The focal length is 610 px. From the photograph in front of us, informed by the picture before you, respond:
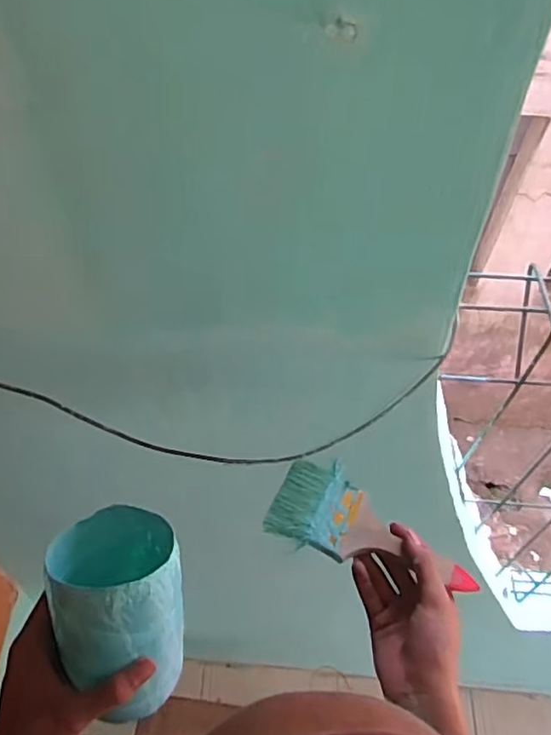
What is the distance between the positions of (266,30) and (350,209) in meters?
0.152

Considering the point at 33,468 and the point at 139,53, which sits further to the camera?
the point at 33,468

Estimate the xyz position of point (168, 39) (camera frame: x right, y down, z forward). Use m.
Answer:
(-0.084, -0.256, 0.469)

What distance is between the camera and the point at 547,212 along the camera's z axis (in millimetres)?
1625

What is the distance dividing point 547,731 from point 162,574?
5.569ft

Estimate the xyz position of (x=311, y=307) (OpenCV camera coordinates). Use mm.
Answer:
(34, -57, 571)

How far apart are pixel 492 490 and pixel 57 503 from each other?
5.391ft

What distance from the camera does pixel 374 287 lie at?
0.543 metres

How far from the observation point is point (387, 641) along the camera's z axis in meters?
0.514

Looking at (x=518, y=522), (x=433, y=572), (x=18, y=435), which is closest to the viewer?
(x=433, y=572)

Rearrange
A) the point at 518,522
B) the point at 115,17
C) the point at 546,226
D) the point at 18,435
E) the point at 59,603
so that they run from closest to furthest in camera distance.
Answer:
the point at 59,603 → the point at 115,17 → the point at 18,435 → the point at 546,226 → the point at 518,522

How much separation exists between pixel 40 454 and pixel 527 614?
0.999 metres

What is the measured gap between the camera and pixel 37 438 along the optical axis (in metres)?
0.898

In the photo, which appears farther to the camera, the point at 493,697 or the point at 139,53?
the point at 493,697

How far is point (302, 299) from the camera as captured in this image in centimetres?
56.9

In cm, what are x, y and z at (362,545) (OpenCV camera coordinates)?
(7.5, 15.3, 52.7)

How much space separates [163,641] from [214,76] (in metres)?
0.429

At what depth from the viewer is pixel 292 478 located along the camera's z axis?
55.4cm

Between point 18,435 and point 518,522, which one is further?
point 518,522

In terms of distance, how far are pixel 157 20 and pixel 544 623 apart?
1.280m

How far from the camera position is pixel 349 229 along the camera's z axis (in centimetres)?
52.2

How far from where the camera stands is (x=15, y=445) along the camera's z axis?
0.893m

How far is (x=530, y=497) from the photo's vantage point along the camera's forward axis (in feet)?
7.262
